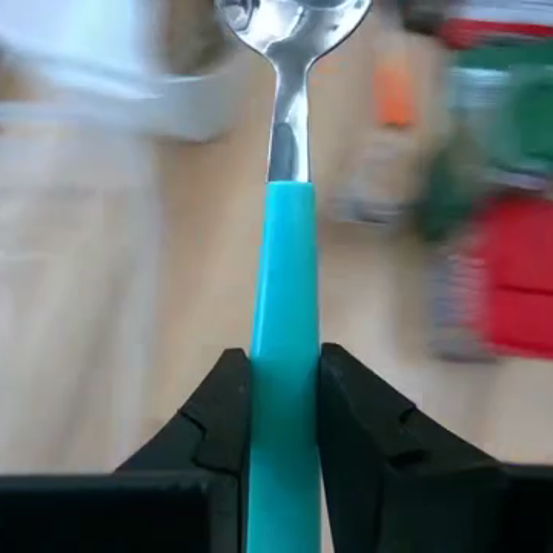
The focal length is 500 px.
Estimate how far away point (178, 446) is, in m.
0.064
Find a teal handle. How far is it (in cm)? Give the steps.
Location: (284, 493)
Edges: (252, 366), (315, 368)
Span in the image = √((315 − 252)² + (368 − 366)²) = 63 px
Actual span ≈ 1.2 cm
Depth = focal length × actual span / span in the image = 500 × 1.2 / 63 = 9.5 cm
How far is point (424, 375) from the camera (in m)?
0.273
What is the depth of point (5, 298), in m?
0.297
